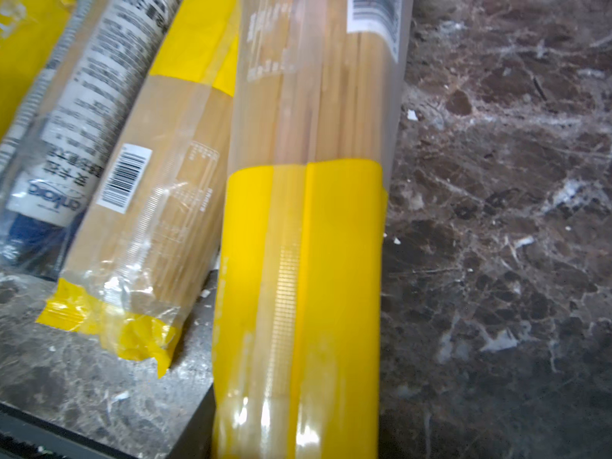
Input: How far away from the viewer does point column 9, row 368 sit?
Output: 145 millimetres.
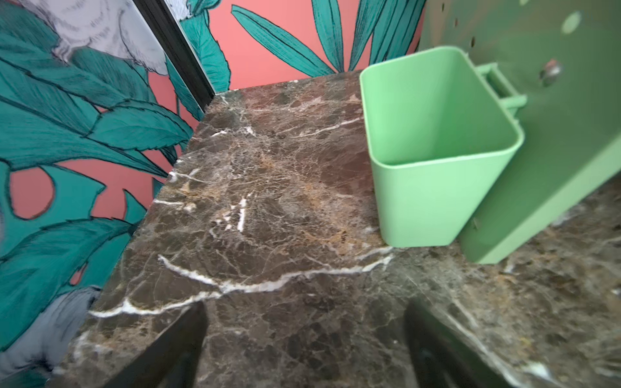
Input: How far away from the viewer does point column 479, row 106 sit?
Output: 117 millimetres.
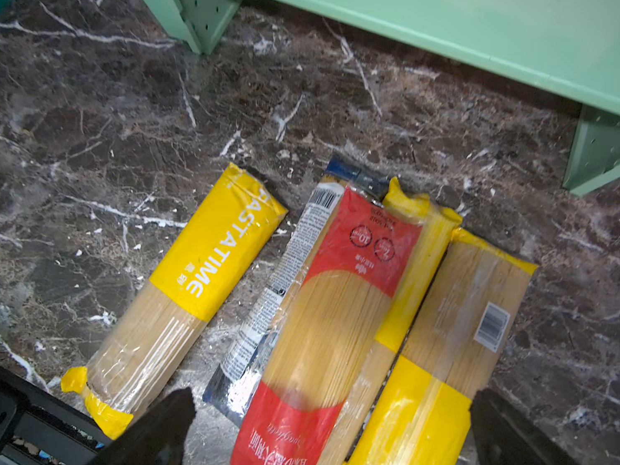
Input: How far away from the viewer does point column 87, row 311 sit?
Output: 329 millimetres.
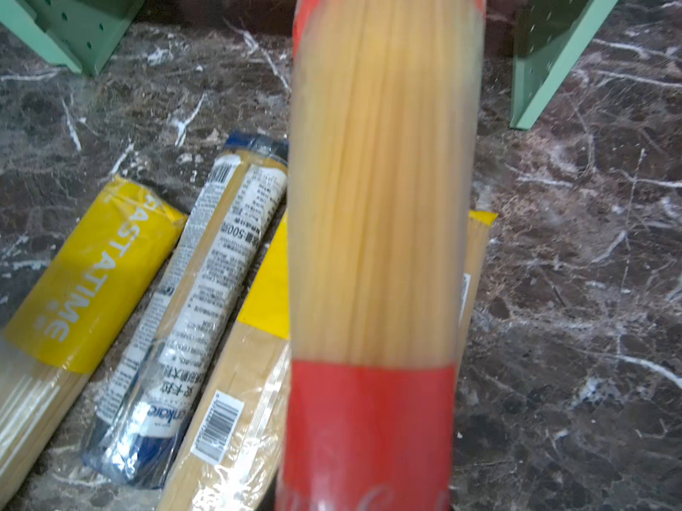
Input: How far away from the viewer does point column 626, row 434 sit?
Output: 189 millimetres.
